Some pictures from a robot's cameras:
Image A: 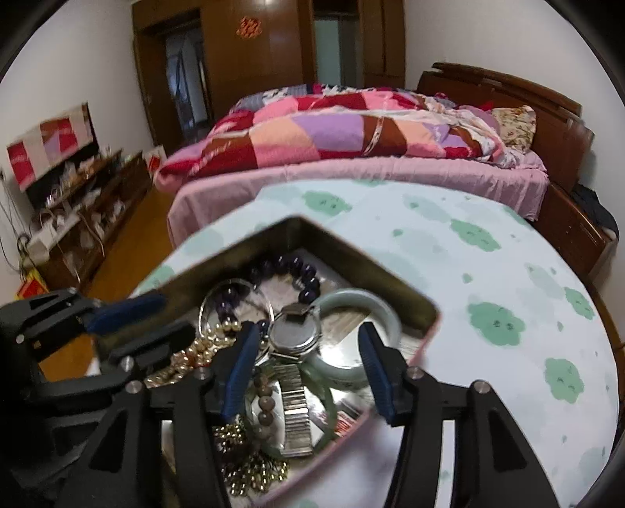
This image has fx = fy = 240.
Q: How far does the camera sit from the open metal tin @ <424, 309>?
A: 14.2 centimeters
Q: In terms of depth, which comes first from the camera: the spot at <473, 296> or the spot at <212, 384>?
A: the spot at <212, 384>
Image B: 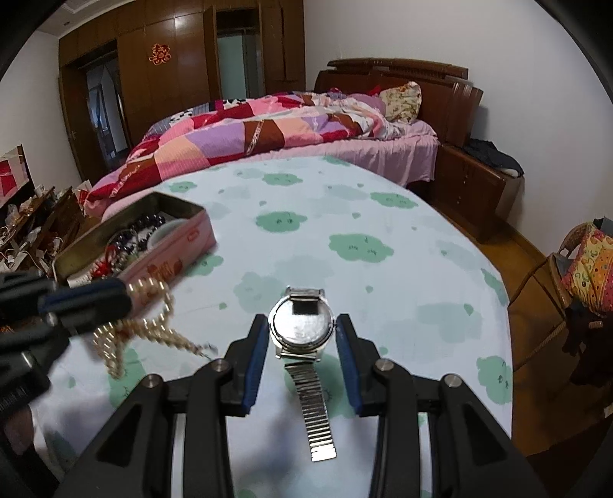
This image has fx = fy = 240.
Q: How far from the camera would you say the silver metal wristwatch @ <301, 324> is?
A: 12.1 centimeters
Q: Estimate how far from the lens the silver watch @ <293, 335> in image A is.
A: 14.5 centimeters
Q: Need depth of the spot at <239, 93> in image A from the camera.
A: 237.2 centimeters
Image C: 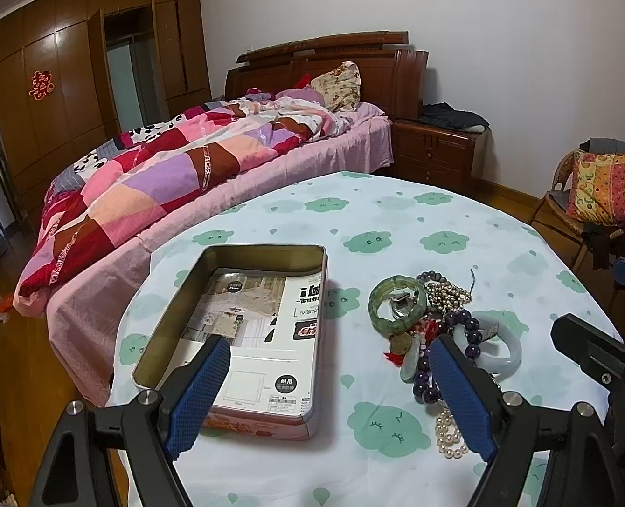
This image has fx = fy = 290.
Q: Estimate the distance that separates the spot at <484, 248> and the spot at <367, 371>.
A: 24.1 centimeters
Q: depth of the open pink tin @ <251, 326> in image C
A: 28.7 centimeters
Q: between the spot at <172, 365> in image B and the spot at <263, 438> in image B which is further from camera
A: the spot at <172, 365> in image B
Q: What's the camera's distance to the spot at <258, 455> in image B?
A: 10.9 centimeters
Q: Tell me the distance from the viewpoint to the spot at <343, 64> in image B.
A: 185.0 centimeters
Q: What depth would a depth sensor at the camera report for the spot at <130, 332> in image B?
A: 10.6 centimeters
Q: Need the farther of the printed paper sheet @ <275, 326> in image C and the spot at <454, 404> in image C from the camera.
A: the printed paper sheet @ <275, 326> in image C
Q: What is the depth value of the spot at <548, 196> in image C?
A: 82.2 centimeters
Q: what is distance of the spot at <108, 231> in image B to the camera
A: 25.4 centimeters
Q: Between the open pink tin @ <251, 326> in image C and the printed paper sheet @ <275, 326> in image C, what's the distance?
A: 2.5 centimeters
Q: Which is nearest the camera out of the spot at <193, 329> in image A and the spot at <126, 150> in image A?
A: the spot at <193, 329> in image A
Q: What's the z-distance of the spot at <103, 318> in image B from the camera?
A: 8.5 centimeters
